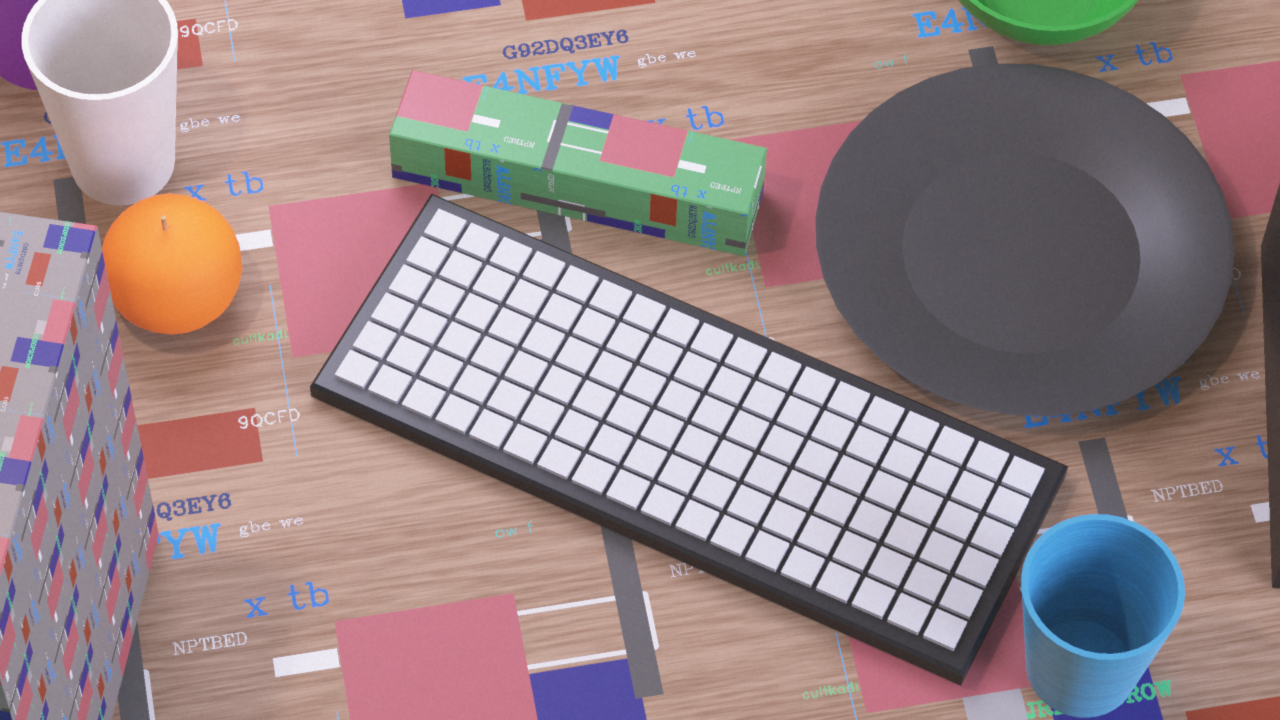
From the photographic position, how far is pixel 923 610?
5.882 feet

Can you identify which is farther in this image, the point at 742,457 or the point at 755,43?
the point at 755,43

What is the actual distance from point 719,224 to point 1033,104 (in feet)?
0.616

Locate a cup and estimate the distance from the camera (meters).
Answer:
(107, 59), 1.909 meters

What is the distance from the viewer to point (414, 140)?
1.900 m

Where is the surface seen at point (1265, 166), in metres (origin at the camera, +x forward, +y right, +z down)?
(1.950, 0.329, -0.102)

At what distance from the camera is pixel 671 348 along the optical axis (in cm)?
186.6

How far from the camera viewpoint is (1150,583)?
1.756 meters

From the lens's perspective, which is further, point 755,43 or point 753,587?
point 755,43

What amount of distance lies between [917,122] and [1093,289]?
0.428 feet

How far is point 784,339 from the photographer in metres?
1.890

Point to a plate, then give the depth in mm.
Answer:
[1024,239], 1919 mm

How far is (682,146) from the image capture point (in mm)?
1900

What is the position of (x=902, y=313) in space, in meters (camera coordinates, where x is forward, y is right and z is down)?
(1.888, 0.134, -0.024)

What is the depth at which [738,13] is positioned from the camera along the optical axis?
199.5cm

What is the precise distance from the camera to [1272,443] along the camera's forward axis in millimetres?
1846

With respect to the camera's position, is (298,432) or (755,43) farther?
(755,43)

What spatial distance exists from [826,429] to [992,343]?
0.347ft

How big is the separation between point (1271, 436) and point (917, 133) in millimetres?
248
